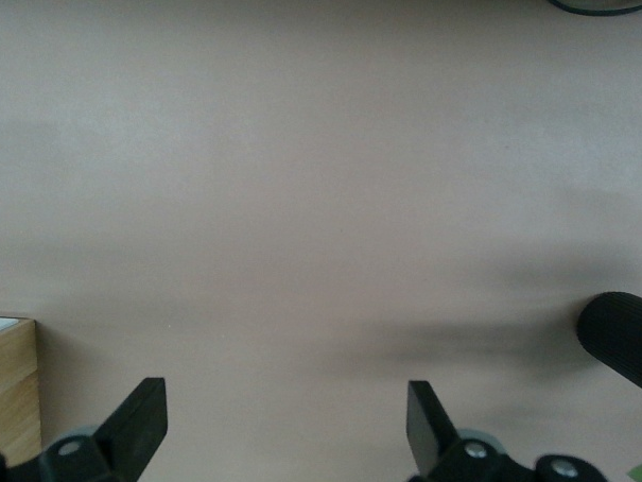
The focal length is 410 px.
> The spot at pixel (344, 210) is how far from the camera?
Roughly 0.546 m.
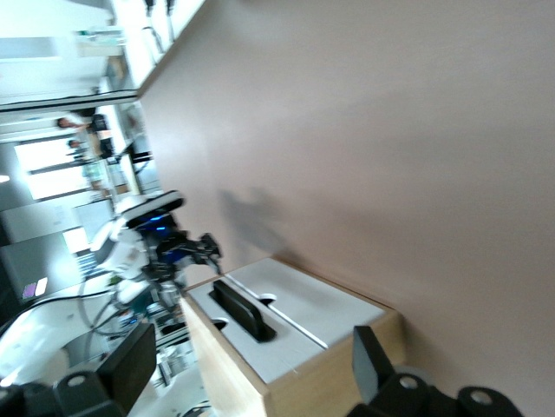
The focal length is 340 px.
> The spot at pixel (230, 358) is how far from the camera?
Roughly 0.402 m.
